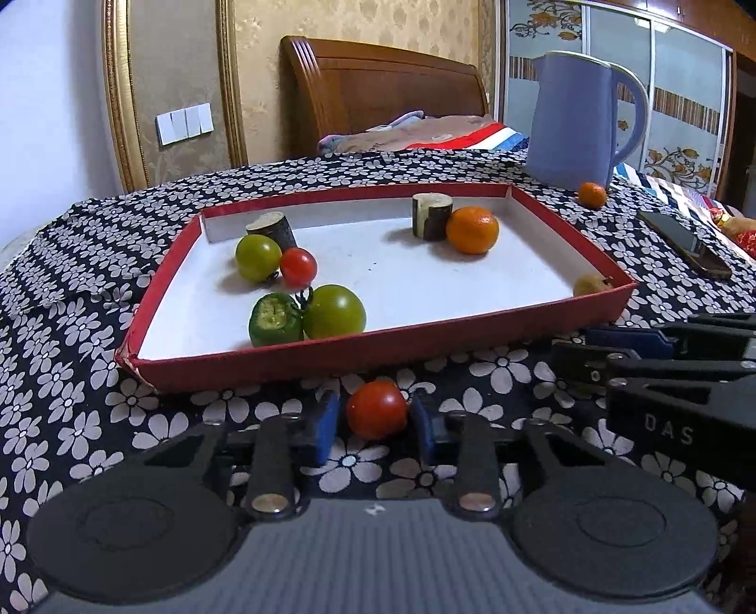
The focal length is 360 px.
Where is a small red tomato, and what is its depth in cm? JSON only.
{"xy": [298, 267], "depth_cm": 23.9}
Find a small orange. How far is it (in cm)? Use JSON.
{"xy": [592, 195], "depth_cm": 40.1}
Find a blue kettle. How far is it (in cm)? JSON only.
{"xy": [574, 118], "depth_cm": 41.9}
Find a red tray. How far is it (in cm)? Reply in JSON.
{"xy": [265, 366], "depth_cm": 16.6}
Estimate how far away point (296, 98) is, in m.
1.081
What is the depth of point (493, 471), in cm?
7.1
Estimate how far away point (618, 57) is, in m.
1.941
